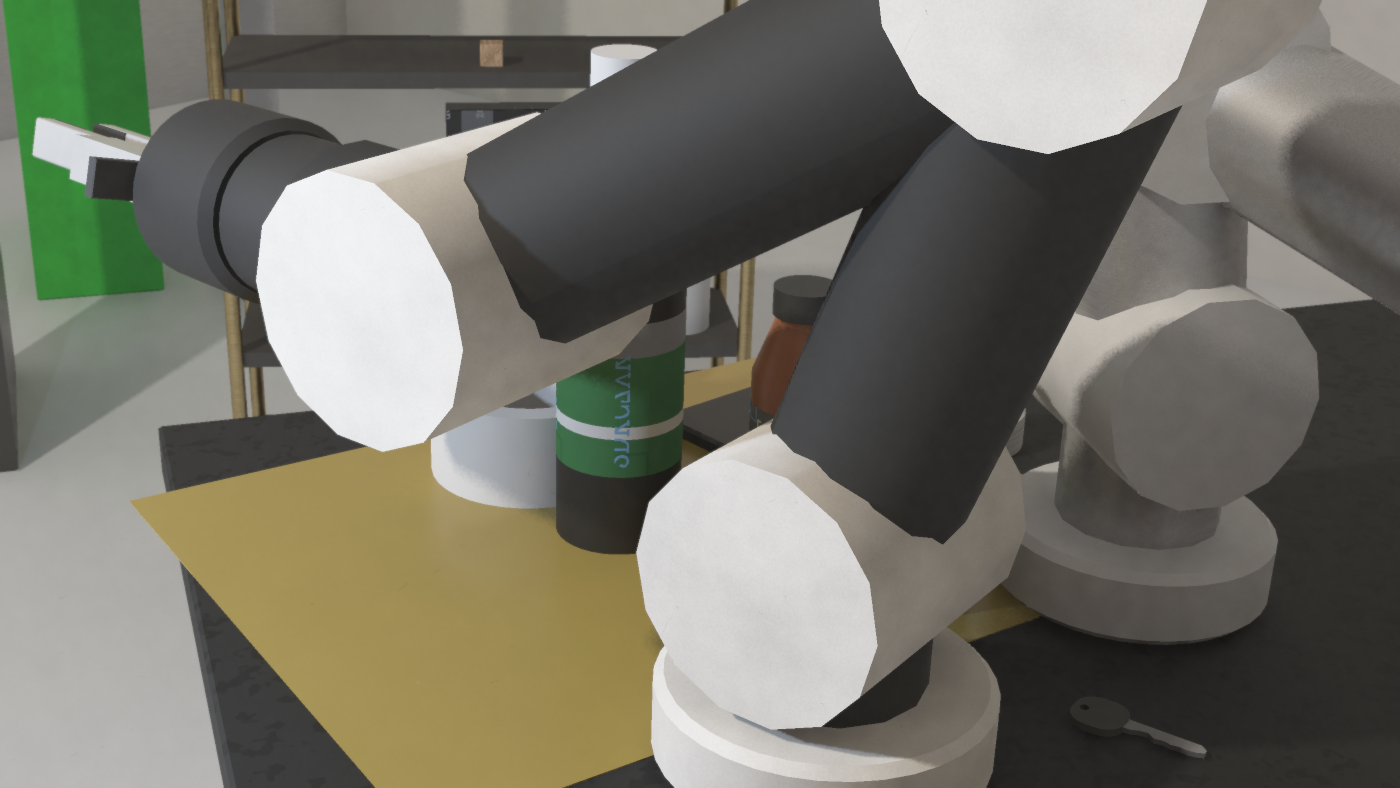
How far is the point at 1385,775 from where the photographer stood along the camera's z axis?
704 millimetres

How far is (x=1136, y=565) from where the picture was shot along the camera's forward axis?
30.80 inches

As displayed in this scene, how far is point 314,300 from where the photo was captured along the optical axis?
643 mm

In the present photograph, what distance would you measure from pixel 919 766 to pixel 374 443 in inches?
8.87

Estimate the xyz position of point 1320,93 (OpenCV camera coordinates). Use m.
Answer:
(0.235, -0.114, 0.687)

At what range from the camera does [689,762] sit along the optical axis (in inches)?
26.03

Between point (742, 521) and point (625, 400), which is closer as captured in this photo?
point (742, 521)

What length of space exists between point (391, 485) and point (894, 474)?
37.7cm

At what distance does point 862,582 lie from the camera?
60.0 centimetres

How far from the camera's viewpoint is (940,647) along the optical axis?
71.3 centimetres

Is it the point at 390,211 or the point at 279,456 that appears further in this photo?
the point at 279,456

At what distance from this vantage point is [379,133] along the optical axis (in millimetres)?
4188

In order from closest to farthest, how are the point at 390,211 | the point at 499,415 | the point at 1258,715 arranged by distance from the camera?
the point at 390,211, the point at 1258,715, the point at 499,415

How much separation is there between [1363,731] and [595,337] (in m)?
0.35

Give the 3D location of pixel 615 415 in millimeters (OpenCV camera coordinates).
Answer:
(-38, 10, 823)

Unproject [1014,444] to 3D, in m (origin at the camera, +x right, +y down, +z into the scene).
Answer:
(0.168, 0.027, 0.967)

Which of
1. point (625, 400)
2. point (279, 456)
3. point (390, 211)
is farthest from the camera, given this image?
point (279, 456)

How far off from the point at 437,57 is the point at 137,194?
127.1cm

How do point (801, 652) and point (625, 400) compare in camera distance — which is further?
point (625, 400)

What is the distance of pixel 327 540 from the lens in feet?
2.80

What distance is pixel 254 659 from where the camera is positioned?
0.76 m

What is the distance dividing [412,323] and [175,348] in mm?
2424

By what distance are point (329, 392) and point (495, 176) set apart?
103 millimetres
